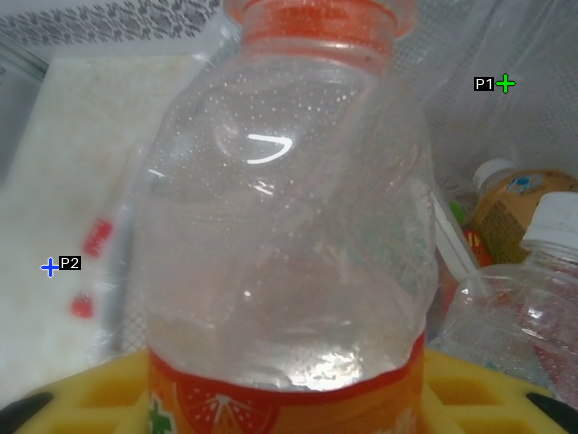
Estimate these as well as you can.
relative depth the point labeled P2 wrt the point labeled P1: 37 centimetres
